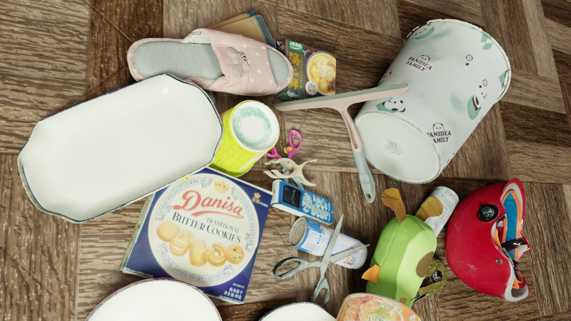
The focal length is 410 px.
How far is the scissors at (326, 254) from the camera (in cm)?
68.0
